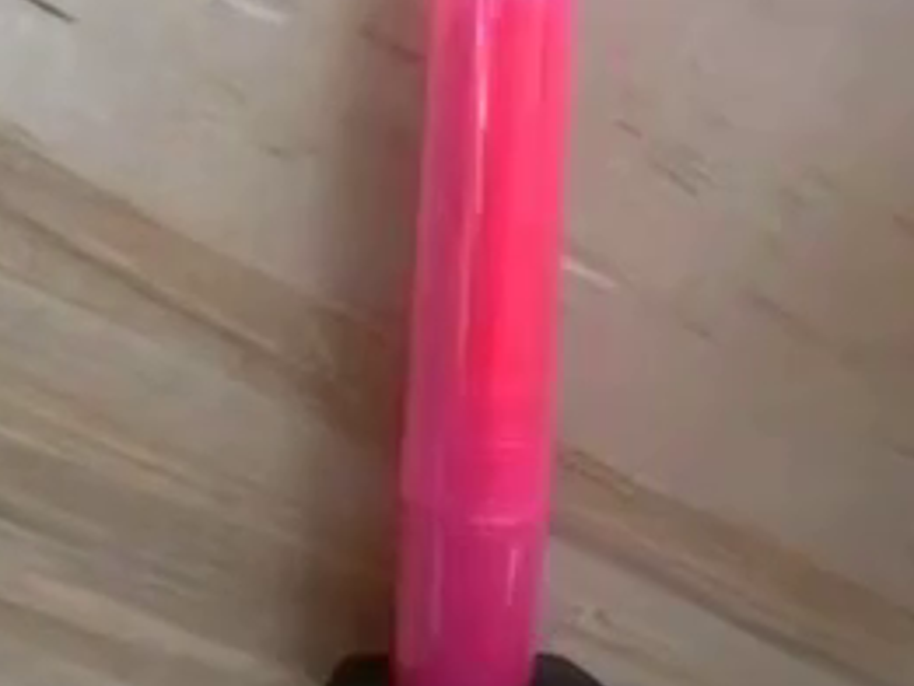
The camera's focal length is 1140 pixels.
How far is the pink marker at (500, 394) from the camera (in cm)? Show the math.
Physical size ≈ 1.1 cm
Edges: (410, 390), (550, 397)
Apparent size = sqrt((550 - 410)^2 + (397 - 390)^2) = 140 px
Depth = focal length * physical size / apparent size = 1140 * 1.1 / 140 = 9.0 cm
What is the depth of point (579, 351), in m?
0.095
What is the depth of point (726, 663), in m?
0.107
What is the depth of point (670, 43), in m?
0.087
